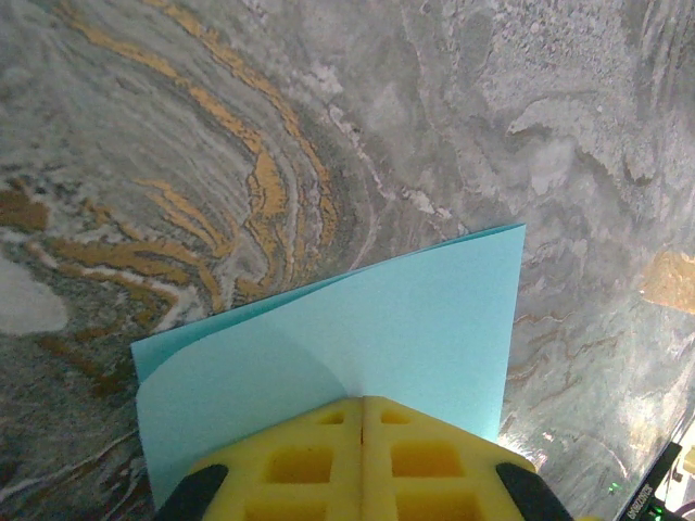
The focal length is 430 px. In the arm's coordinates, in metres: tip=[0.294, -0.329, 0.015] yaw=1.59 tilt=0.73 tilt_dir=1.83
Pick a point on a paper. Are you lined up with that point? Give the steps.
Paper: pixel (411, 330)
Spot straight below the gripper: (356, 419)
Error right in the image ≈ 0.015 m
Error up in the image ≈ 0.017 m
Image right, in the arm's axes = (cos(yaw), sin(yaw)) = (cos(1.59), sin(1.59)) = (-0.019, 1.000)
Image up, in the arm's axes = (-sin(yaw), cos(yaw)) = (-1.000, -0.019)
Move = error right × image right + error up × image up = 0.015 × (-0.019, 1.000) + 0.017 × (-1.000, -0.019) = (-0.017, 0.015) m
Target = tip + move = (0.294, -0.329) + (-0.017, 0.015) = (0.277, -0.314) m
Length of the move = √((-0.017)² + 0.015²) = 0.023 m
Lined up (within 0.02 m)? 0.023 ≥ 0.02, so no
